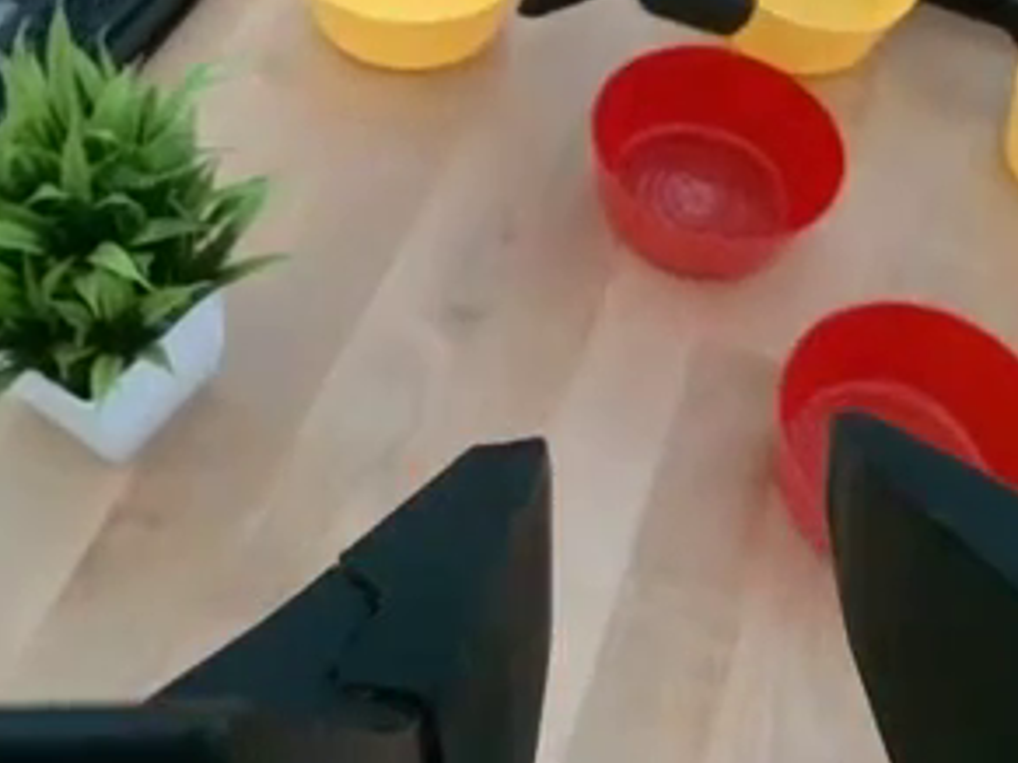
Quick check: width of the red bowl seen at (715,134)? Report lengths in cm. 11 cm.
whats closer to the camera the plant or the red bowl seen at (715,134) The plant.
